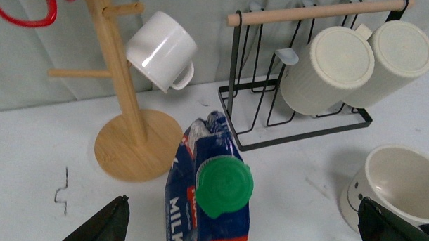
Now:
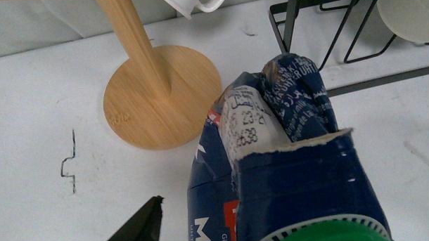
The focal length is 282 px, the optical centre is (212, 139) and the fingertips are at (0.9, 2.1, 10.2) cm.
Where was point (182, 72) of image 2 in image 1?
[155, 128]
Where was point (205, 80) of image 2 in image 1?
[172, 134]
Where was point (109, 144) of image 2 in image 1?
[96, 178]
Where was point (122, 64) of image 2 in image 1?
[110, 121]
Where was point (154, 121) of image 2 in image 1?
[133, 161]
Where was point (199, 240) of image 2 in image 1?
[172, 211]
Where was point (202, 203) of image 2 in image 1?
[174, 191]
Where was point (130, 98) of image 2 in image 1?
[115, 145]
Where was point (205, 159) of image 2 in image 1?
[177, 165]
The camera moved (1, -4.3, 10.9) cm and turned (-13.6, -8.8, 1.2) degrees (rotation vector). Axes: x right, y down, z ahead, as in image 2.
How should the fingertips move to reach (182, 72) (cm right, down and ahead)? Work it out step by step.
Match in image 1: (155, 128)
Lens distortion: small
With the camera's turn undone = (155, 128) rotated by (13.6, 8.8, -1.2) degrees = (197, 61)
Disparity in x = 197 - 182 = 15 px
Pixels from centre = 197 - 212 = -15 px
Depth = (focal length × move right - pixels from centre × move ahead) / disparity = (282 × 1 - (-15) × 10.9) / 15 = (282 - (-163.5)) / 15 = 445.5 / 15 = 29.7 cm
Right of the camera = (x - centre x) × depth / focal length = (182 - 212) × 29.7 / 282 = -3.2 cm
Down from the camera = (y - centre y) × depth / focal length = (72 - 139) × 29.7 / 282 = -7.1 cm
From the fingertips = (right, down, depth) - fingertips = (-3.2, -7.1, 29.7) - (0.9, 2.1, 10.2) = (-4.1, -9.2, 19.5) cm
Between the fingers? no
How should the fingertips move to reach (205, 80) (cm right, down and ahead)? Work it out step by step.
Match in image 1: (172, 134)
Lens distortion: small
With the camera's turn undone = (172, 134) rotated by (13.6, 8.8, -1.2) degrees = (214, 66)
Disparity in y = 66 - 80 = -14 px
Pixels from centre = 66 - 139 = -73 px
Depth = (focal length × move down - pixels from centre × move ahead) / disparity = (282 × (-4.3) - (-73) × 10.9) / (-14) = (-1212.6 - (-795.7)) / (-14) = -416.9 / (-14) = 29.8 cm
Right of the camera = (x - centre x) × depth / focal length = (205 - 212) × 29.8 / 282 = -0.7 cm
Down from the camera = (y - centre y) × depth / focal length = (80 - 139) × 29.8 / 282 = -6.2 cm
From the fingertips = (right, down, depth) - fingertips = (-0.7, -6.2, 29.8) - (0.9, 2.1, 10.2) = (-1.6, -8.3, 19.6) cm
Between the fingers? no
